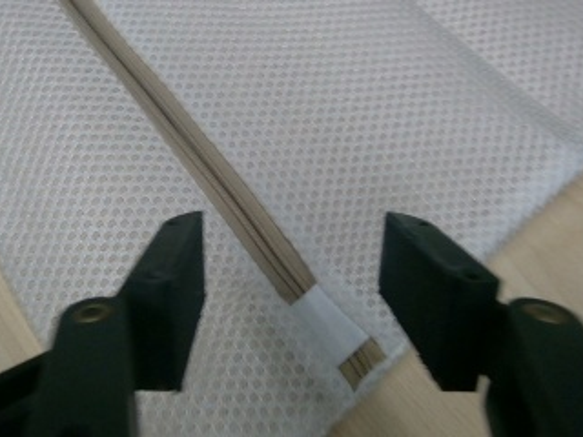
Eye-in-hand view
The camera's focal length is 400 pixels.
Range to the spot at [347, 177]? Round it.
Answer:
Approx. 15 centimeters
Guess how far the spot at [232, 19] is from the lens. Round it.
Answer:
Approx. 17 centimeters
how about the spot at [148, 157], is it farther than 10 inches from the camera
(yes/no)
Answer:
No
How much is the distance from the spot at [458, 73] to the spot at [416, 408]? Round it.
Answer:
Approx. 13 centimeters
